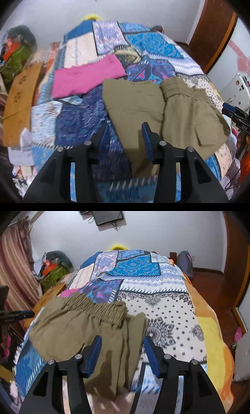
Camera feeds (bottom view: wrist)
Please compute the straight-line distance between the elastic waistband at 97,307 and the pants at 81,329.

About 6.8 cm.

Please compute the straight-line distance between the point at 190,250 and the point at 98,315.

About 178.6 cm.

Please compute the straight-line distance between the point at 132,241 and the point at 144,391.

About 159.1 cm.

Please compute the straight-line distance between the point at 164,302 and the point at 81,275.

About 61.1 cm.

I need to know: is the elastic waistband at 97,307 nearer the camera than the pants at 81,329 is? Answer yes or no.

No.

